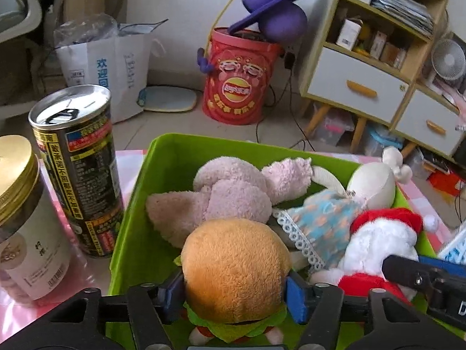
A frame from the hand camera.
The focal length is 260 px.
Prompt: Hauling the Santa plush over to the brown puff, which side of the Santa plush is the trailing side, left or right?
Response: Right.

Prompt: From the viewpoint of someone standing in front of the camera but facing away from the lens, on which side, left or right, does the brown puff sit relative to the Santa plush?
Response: Left.

